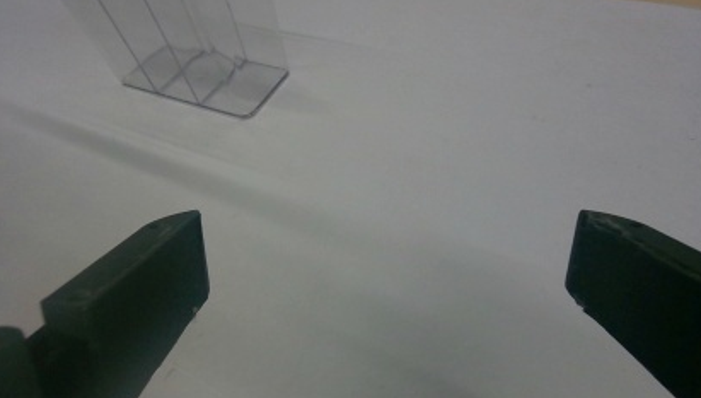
**How far off is the spot at <115, 197> from whoever took this picture, in cm?**
Approximately 22 centimetres.

**What's the camera's distance to the spot at <517, 24>, in cm?**
I'd say 30 centimetres.

**What's the camera depth reading for the spot at <225, 132>, in cm?**
Somewhere near 25 centimetres.

**Depth ordering question: the spot at <191, 199> in front of the spot at <643, 352> relative to the camera?**
no

